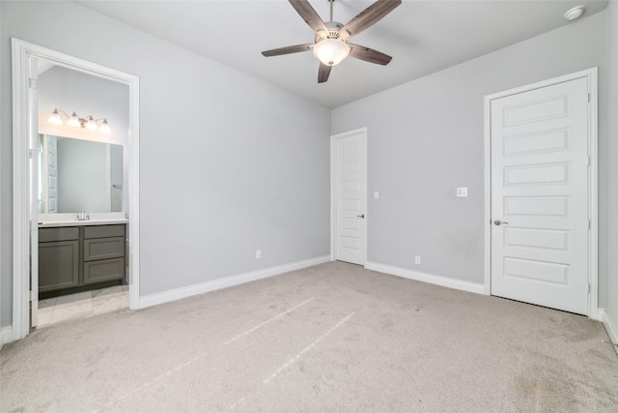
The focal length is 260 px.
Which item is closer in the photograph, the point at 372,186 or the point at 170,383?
the point at 170,383

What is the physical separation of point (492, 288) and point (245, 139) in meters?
3.59

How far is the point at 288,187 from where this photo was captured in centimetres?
409

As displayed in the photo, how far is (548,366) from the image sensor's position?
1.72 metres

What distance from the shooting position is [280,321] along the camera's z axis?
2.37m

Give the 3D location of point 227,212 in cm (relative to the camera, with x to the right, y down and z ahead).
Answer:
(-106, 8, 335)

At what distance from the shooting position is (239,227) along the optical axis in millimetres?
3482

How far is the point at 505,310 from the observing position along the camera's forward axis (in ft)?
8.55

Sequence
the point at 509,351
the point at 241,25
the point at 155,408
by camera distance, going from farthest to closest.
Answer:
the point at 241,25
the point at 509,351
the point at 155,408

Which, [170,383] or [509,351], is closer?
[170,383]

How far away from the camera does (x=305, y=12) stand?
1834 millimetres

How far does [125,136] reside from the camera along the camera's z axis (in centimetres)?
394

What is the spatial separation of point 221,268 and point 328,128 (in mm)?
3084

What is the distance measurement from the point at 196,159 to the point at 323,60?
1.83 m

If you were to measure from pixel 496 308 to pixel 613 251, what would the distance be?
104 cm

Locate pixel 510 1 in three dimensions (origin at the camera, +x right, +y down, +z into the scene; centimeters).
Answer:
(173, -176, 222)

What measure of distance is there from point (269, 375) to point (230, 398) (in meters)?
0.27

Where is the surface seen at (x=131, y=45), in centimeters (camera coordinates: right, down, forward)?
(-179, -162, 260)

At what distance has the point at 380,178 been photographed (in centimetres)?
409

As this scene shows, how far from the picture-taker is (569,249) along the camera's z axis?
2.55m

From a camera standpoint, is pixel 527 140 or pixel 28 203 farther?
pixel 527 140

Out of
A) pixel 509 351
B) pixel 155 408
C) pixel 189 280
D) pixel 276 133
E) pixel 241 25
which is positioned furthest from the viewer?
pixel 276 133

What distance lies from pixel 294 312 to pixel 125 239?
265 centimetres
